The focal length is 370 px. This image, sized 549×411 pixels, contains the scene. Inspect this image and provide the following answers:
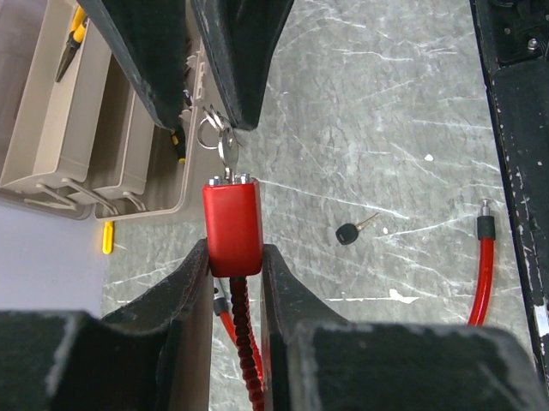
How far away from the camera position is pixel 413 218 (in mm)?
466

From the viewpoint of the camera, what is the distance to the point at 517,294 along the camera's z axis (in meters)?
0.39

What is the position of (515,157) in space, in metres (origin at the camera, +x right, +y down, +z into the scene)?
(0.270, -0.053, 0.425)

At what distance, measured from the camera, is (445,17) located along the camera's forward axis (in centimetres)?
51.3

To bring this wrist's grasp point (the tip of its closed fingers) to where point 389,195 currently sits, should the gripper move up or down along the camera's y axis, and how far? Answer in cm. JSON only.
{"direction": "up", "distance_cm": 3.1}

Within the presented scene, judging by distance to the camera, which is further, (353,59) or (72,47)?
(72,47)

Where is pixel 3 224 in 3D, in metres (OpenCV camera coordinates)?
(-0.463, 0.033, 0.605)

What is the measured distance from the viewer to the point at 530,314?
38.5 centimetres

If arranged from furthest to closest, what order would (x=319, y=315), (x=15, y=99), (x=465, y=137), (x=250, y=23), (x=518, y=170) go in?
1. (x=15, y=99)
2. (x=465, y=137)
3. (x=518, y=170)
4. (x=250, y=23)
5. (x=319, y=315)

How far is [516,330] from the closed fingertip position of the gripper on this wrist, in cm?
36.7

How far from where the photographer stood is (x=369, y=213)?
49.5cm

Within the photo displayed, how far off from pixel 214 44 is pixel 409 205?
1.333 feet

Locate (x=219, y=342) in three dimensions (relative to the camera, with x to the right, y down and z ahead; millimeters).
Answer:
(-85, 211, 563)

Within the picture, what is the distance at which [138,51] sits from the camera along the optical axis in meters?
0.13

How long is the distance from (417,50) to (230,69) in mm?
487

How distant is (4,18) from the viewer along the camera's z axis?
61.9cm

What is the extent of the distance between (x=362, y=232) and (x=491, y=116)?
20.9cm

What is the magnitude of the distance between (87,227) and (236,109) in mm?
717

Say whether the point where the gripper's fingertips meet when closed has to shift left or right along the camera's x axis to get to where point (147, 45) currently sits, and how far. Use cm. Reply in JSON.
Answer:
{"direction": "left", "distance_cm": 3.2}

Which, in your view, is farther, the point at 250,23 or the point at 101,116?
the point at 101,116

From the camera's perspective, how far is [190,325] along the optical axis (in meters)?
0.09

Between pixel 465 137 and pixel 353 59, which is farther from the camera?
pixel 353 59

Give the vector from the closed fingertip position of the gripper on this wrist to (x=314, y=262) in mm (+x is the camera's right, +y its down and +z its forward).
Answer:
(68, 61, 368)

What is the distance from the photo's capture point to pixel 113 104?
0.60 meters

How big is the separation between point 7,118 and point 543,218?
776mm

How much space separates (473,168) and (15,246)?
0.71m

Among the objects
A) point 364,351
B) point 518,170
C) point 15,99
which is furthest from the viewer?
point 15,99
